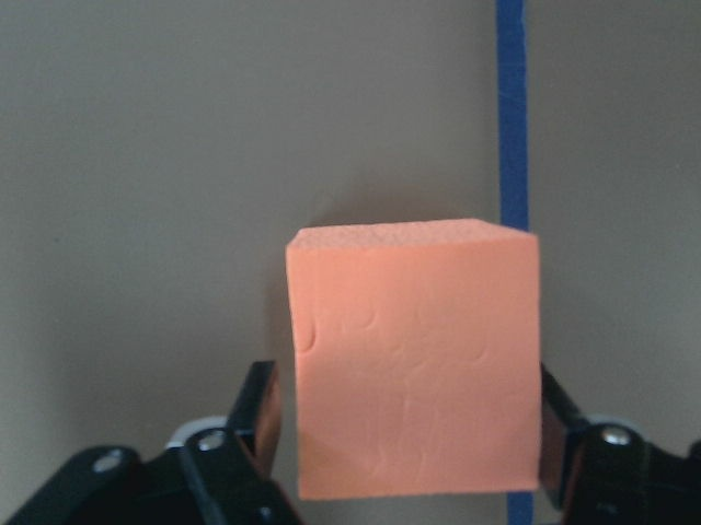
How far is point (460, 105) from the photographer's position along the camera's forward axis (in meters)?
0.175

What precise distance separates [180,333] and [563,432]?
4.74 inches

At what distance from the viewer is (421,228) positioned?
154 millimetres

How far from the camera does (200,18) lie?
166 mm

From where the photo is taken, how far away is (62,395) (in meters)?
0.169

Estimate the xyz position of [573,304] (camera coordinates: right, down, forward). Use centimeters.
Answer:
(7.7, 1.4, 17.9)

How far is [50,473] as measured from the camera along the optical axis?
17.1 centimetres

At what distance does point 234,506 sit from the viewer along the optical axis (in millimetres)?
86

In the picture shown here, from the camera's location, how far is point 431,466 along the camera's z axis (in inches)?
4.84

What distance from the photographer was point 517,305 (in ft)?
0.396

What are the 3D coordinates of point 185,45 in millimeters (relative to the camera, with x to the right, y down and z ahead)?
(-55, -72, 166)

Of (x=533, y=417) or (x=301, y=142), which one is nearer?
(x=533, y=417)

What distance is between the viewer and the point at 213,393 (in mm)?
172

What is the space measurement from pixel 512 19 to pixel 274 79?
0.084 m

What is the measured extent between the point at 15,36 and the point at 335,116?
10.5 cm

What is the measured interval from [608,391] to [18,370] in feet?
0.665

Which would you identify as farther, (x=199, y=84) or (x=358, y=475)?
(x=199, y=84)

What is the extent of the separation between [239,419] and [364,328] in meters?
0.036

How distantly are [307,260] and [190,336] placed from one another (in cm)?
7.2

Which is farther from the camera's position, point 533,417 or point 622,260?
point 622,260

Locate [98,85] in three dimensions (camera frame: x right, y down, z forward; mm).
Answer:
(-83, -58, 164)
